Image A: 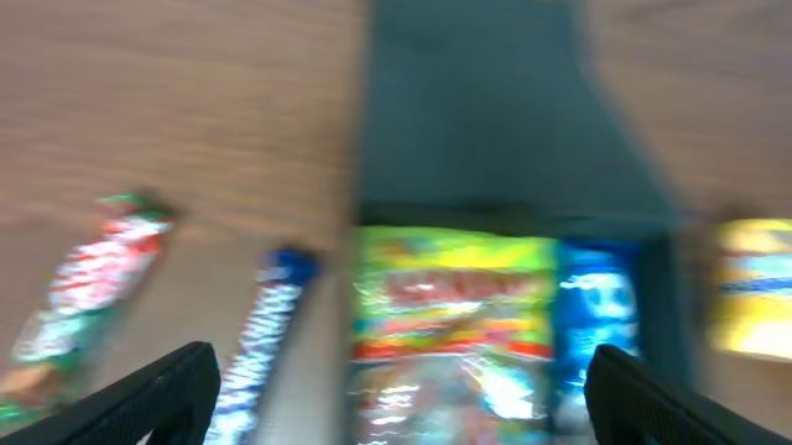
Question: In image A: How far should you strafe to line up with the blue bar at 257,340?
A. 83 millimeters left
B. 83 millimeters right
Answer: A.

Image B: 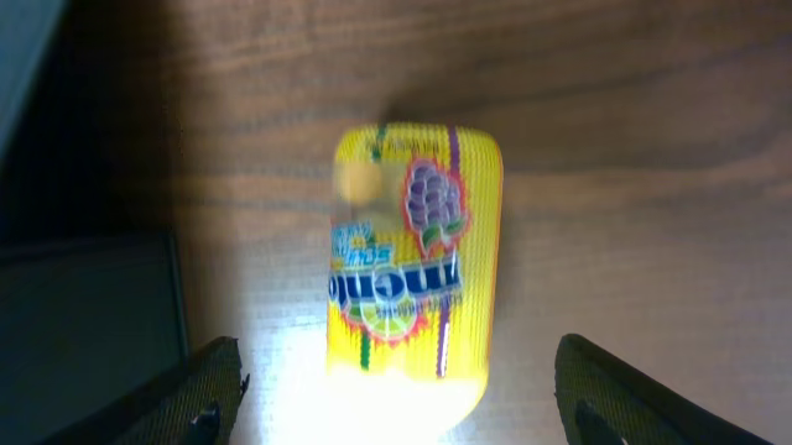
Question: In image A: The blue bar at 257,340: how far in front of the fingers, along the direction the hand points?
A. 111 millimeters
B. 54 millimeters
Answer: A.

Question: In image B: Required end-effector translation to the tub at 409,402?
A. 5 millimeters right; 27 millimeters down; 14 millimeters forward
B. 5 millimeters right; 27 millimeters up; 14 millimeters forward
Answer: A.

